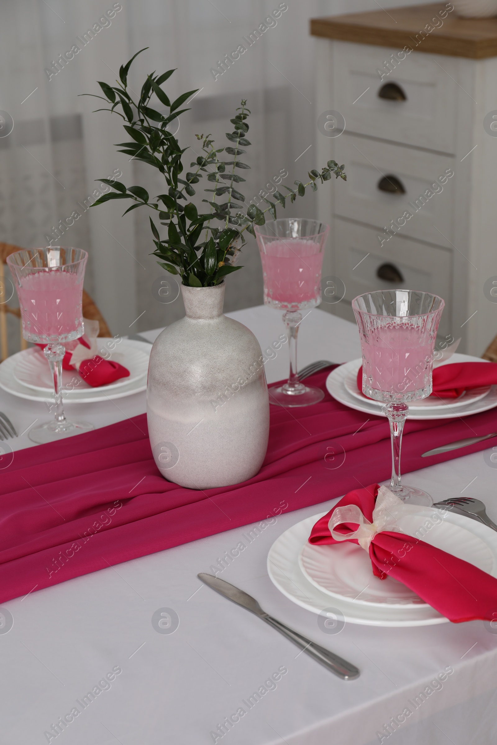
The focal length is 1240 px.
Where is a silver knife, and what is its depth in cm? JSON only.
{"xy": [283, 629], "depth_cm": 109.0}
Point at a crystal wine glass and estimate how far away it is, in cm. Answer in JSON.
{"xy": [398, 361], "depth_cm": 124.0}
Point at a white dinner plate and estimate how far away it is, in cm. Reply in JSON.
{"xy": [421, 402], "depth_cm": 145.7}
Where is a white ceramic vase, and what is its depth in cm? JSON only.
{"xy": [206, 396], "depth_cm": 126.2}
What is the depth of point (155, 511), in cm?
126.2
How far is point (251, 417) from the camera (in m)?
1.289
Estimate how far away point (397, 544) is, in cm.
112.1
